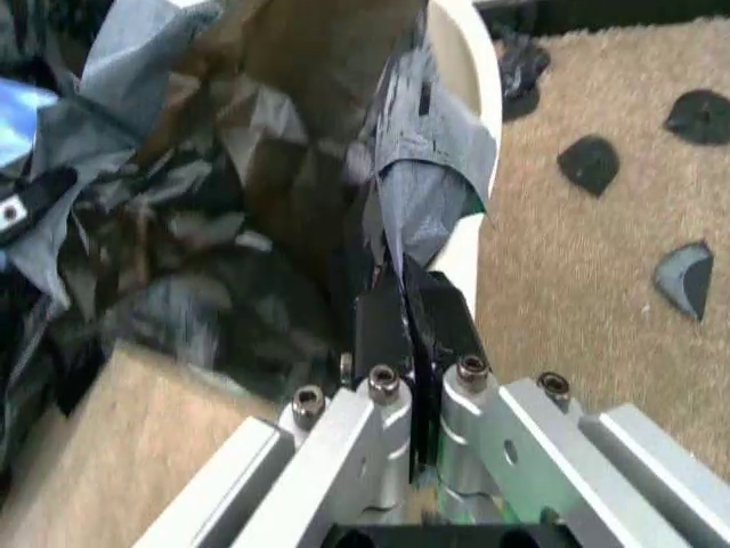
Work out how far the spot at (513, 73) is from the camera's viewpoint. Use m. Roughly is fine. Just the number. 0.49
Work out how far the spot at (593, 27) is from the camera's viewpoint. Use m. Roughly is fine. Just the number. 0.49
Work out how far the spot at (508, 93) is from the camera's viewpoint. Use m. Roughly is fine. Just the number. 0.48
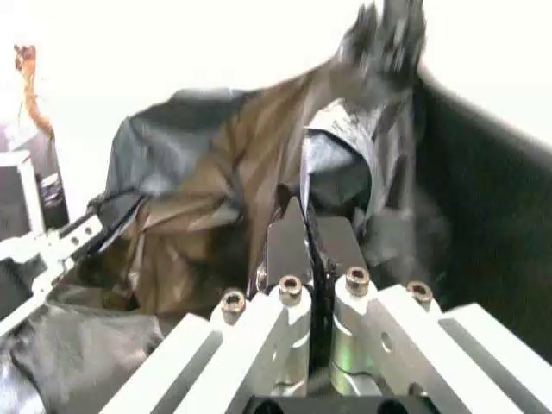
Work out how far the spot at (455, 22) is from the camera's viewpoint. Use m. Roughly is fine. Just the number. 0.27
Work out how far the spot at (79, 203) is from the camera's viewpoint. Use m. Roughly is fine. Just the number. 0.65
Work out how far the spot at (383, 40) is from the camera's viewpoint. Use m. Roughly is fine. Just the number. 0.27
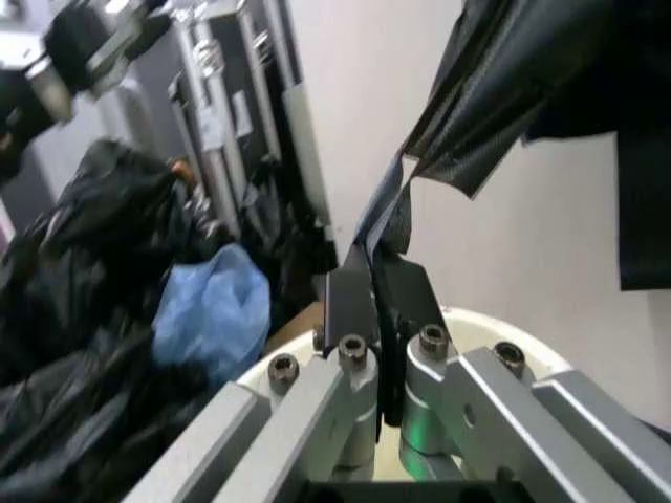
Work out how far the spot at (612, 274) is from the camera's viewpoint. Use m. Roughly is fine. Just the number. 0.39
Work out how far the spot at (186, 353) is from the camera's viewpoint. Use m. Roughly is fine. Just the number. 0.74
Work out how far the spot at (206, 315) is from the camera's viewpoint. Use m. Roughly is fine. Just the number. 0.74
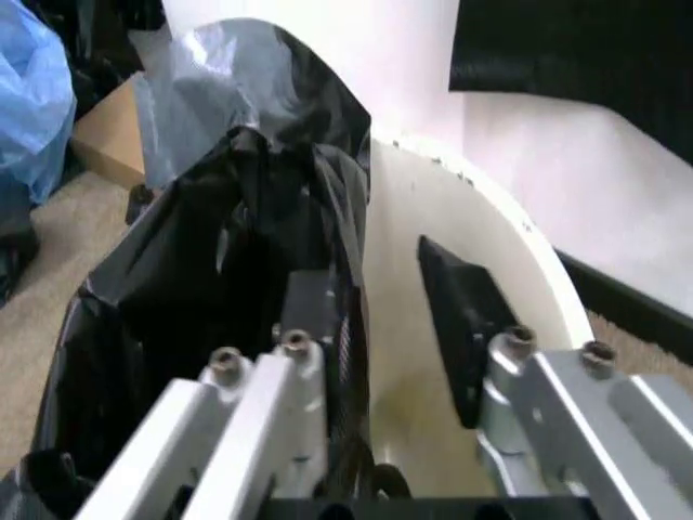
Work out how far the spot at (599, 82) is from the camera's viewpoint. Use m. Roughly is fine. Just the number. 0.35
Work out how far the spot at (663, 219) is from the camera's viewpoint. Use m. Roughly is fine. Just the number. 0.39
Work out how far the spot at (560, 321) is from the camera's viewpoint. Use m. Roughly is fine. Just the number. 0.20
